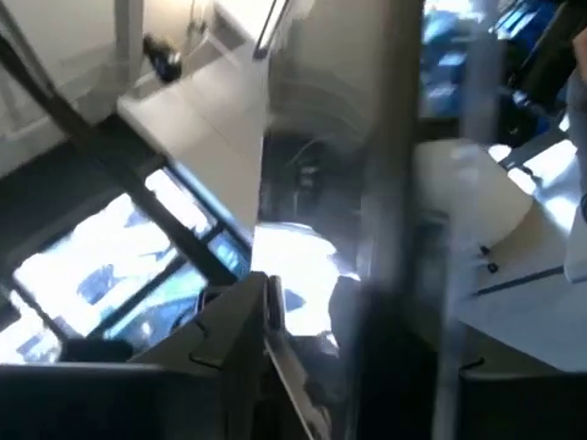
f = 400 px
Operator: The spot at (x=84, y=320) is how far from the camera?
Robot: 2.86 m
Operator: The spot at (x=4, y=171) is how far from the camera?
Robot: 2.87 m
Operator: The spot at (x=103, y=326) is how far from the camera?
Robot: 2.90 m
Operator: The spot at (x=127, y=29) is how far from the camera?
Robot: 2.80 m
